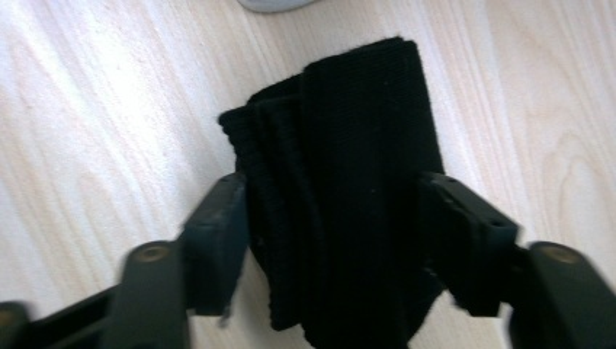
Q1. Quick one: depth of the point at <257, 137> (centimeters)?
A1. Around 9.3 cm.

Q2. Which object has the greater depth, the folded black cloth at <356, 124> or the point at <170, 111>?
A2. The point at <170, 111>.

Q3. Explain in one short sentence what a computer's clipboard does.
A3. It temporarily holds copied or cut data so that it can be pasted elsewhere.

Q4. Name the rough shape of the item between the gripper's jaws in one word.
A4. Rectangular

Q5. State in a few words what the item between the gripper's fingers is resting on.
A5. A light wood-grain surface

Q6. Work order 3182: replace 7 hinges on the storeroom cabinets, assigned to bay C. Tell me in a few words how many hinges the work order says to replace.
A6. 7 hinges

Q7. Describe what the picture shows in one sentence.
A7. A folded piece of black fabric lies on a pale wood-grain surface between the dark jaws of a gripper, with part of a grey object at the top edge.

